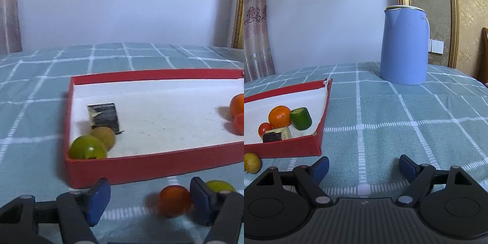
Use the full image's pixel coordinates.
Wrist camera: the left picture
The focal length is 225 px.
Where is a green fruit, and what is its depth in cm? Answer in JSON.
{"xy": [86, 148], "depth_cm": 18.1}
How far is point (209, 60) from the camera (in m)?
0.546
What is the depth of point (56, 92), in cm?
33.9
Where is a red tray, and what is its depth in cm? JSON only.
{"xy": [217, 159], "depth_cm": 20.5}
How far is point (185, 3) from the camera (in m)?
1.005
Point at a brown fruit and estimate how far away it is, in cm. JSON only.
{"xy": [104, 136], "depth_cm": 21.1}
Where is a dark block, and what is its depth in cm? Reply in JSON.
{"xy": [104, 116], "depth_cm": 22.8}
